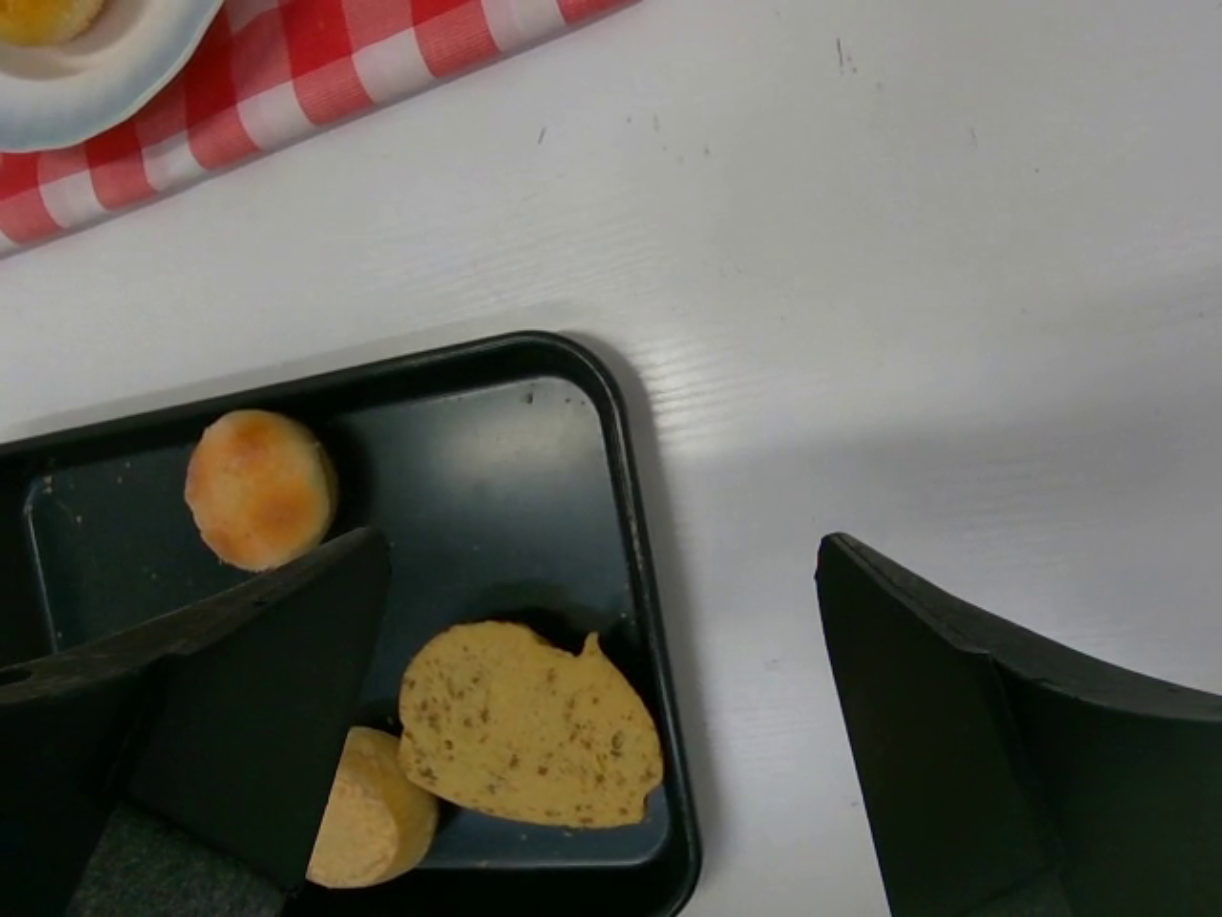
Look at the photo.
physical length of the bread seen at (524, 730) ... 10.7 centimeters
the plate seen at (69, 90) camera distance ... 30.6 centimeters
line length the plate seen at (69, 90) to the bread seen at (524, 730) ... 32.1 centimeters
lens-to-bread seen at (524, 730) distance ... 29.4 centimeters
